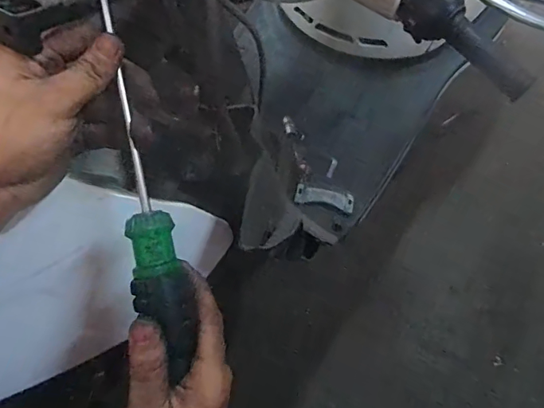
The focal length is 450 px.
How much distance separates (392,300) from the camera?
0.919m

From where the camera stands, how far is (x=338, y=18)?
0.767 meters

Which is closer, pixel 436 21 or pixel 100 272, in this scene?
pixel 100 272

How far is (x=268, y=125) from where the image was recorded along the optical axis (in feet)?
2.401

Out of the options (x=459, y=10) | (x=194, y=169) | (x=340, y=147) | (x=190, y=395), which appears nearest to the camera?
(x=190, y=395)

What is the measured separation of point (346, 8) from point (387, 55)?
0.107 metres

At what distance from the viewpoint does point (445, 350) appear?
0.815 metres

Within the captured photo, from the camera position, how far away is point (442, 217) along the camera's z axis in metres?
1.068

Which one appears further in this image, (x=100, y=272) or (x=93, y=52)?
(x=100, y=272)

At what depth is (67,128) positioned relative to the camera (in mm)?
272

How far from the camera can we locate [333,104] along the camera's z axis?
79.6cm

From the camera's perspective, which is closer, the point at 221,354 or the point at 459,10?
the point at 221,354

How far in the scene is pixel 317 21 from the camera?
2.577ft

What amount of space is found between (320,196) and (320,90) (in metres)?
0.229

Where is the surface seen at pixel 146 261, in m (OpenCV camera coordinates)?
(-0.078, 0.037, 0.296)

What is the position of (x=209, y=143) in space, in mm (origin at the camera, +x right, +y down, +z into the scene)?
(-55, -55, 413)

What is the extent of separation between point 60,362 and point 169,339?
150 millimetres

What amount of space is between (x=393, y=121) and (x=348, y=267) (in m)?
0.328

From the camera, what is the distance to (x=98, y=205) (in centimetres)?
35.6

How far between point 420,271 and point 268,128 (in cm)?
51.2

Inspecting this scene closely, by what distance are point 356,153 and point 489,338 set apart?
0.418 meters

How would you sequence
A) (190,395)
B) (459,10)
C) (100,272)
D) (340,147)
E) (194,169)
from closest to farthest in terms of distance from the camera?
(190,395)
(100,272)
(194,169)
(459,10)
(340,147)

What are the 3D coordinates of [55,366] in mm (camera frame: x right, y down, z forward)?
(-173, 131, 388)
